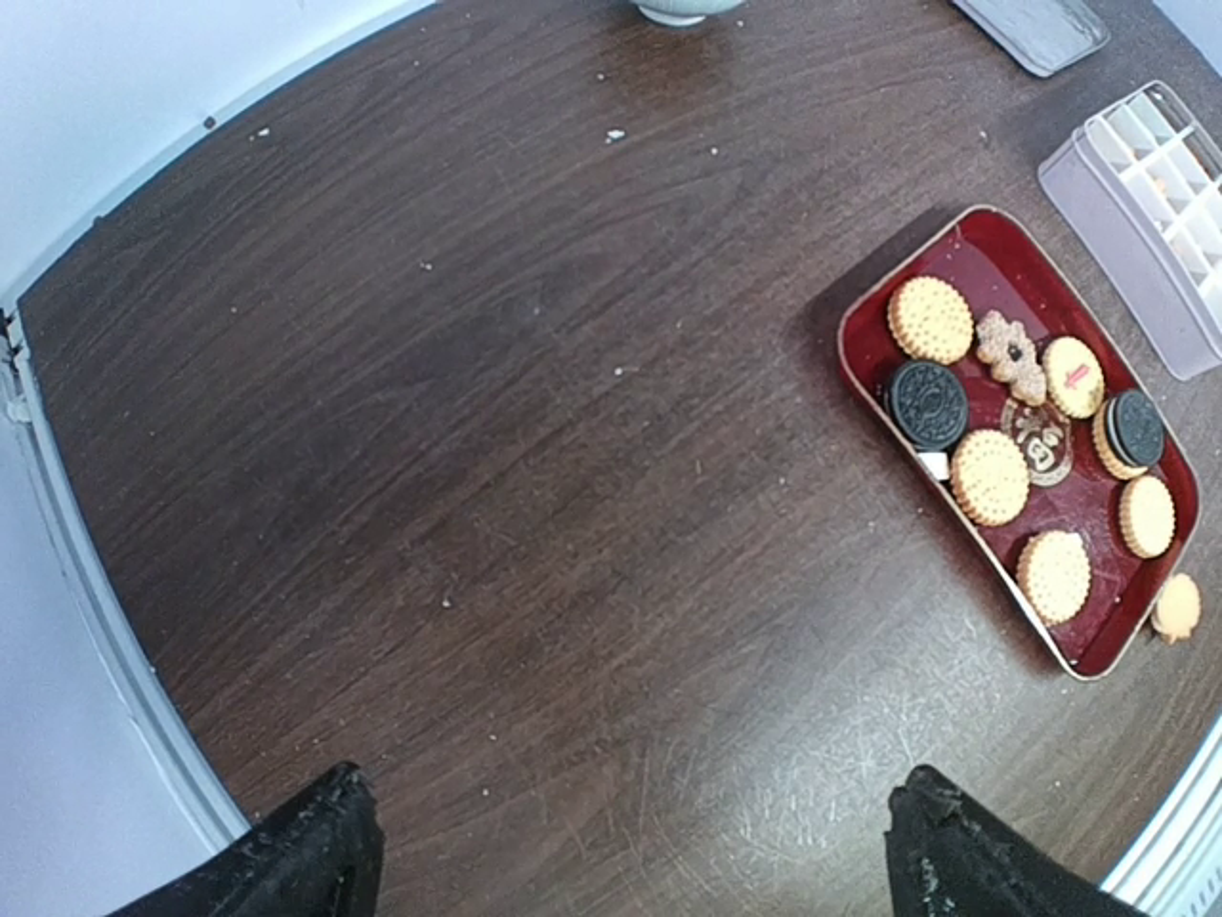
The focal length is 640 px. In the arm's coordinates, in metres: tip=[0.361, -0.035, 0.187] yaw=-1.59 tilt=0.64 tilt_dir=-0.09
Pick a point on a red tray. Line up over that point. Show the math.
Red tray: at (982, 253)
Going straight down, the gripper lands at: (612, 688)
Offset right in the picture ≈ 0.215 m
Offset up in the picture ≈ 0.230 m
Picture right, in the arm's axes = (cos(yaw), sin(yaw)) = (cos(-1.59), sin(-1.59)) = (-0.019, -1.000)
Picture up, in the arm's axes = (-sin(yaw), cos(yaw)) = (1.000, -0.019)
Move = offset right × picture right + offset up × picture up = 0.215 × (-0.019, -1.000) + 0.230 × (1.000, -0.019) = (0.226, -0.219) m
New position = tip + move = (0.361, -0.035) + (0.226, -0.219) = (0.587, -0.254) m
Distance to move = √(0.226² + (-0.219)²) = 0.315 m
Already lined up (within 0.02 m)? 0.315 ≥ 0.02, so no
